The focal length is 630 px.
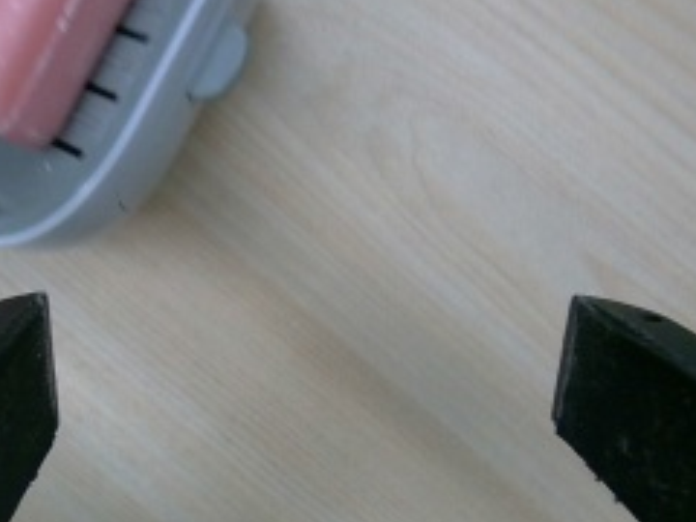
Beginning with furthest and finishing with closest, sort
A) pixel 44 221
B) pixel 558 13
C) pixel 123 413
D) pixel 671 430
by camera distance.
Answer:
1. pixel 558 13
2. pixel 123 413
3. pixel 44 221
4. pixel 671 430

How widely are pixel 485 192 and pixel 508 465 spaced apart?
87 mm

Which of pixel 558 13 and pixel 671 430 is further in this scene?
pixel 558 13

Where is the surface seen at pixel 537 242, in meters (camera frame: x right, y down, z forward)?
(0.059, -0.006, 0.212)

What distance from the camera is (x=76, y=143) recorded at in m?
0.153

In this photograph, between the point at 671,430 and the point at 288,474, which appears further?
the point at 288,474

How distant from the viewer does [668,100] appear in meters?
0.219

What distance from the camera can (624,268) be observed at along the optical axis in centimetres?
21.5

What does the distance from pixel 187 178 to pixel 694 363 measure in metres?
0.156

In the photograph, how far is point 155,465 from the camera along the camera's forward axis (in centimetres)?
19.4

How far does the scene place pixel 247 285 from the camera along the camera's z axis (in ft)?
0.656

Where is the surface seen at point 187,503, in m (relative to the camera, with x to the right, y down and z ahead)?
(-0.052, 0.078, 0.195)

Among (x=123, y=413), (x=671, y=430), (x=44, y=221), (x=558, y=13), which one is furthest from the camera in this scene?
(x=558, y=13)

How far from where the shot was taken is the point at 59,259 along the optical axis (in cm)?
19.3

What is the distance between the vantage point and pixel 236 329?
199mm

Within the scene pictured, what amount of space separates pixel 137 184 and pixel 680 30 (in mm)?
178

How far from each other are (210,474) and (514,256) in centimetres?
12.0

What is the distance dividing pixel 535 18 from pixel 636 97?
0.041 metres

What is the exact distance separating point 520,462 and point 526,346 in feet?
0.122

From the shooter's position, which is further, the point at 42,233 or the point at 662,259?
the point at 662,259

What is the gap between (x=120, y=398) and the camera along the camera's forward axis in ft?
0.634

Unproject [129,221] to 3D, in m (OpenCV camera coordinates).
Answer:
(-0.071, -0.013, 0.196)

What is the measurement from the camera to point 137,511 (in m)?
0.193
